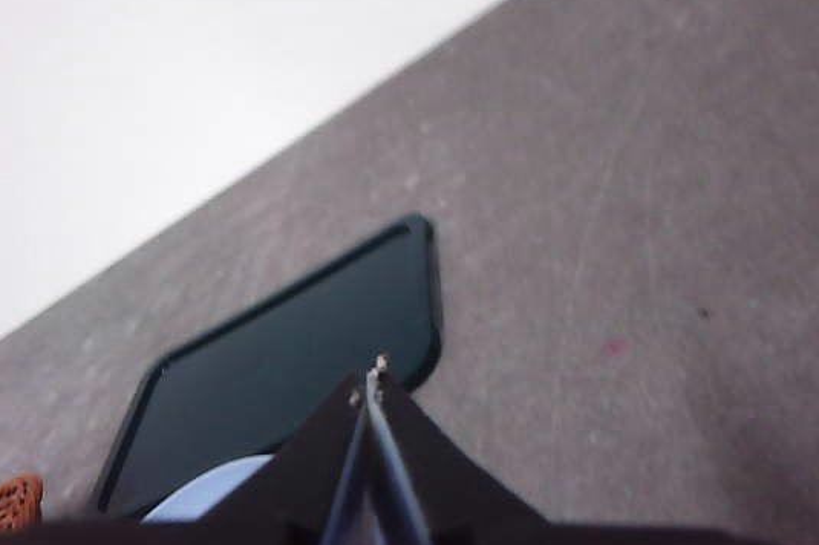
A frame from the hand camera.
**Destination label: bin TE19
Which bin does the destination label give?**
The destination label gives bin TE19.

**Please report the distance between the lens and the tray located at (280, 368). Report lengths in cm.**
43.7 cm

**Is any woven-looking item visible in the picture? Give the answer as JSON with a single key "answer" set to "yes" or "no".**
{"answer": "yes"}

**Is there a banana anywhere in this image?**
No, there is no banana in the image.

**is the gripper right of the tray located at (280, 368)**
Yes

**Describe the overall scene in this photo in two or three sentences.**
A dark, rounded-corner tray lies on a mottled grey surface, with part of a pale round object at its lower edge and a bit of brown woven material at the far left. The dark tips of a gripper reach in from the bottom of the view. A bright white area fills the upper left corner.

